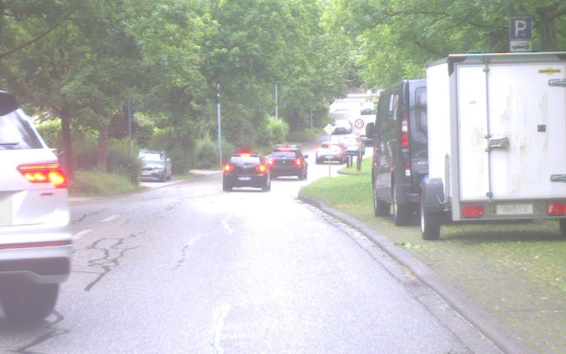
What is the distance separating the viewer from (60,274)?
11691 mm

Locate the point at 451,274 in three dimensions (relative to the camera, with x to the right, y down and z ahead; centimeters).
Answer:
(149, 86, 1667)

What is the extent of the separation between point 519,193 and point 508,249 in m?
1.35

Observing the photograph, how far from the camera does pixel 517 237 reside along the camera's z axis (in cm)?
2102

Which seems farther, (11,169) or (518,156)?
(518,156)

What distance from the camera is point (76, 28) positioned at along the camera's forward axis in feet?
190

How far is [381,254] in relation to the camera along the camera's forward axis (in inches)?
783

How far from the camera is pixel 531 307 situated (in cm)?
1370

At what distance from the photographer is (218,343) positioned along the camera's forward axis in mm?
11788

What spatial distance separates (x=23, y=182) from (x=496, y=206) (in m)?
9.52

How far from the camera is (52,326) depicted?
1181 cm

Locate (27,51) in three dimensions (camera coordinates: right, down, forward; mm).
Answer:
(-7596, -3702, 55716)

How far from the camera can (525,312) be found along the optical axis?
1341 centimetres

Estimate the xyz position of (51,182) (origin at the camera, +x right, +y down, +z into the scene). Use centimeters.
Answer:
(-146, 3, 1180)

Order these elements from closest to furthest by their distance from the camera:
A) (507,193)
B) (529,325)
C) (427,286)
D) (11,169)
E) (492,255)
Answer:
1. (11,169)
2. (529,325)
3. (427,286)
4. (492,255)
5. (507,193)

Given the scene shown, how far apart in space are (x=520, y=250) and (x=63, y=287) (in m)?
8.31

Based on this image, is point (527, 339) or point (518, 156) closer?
point (527, 339)

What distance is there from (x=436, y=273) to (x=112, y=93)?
188 feet

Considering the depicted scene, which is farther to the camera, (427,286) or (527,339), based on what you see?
(427,286)

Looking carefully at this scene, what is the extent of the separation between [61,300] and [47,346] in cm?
56

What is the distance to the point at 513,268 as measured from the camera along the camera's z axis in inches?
668

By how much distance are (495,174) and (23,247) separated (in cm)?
964

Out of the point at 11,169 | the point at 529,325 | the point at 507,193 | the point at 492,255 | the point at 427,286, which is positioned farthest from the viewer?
the point at 507,193
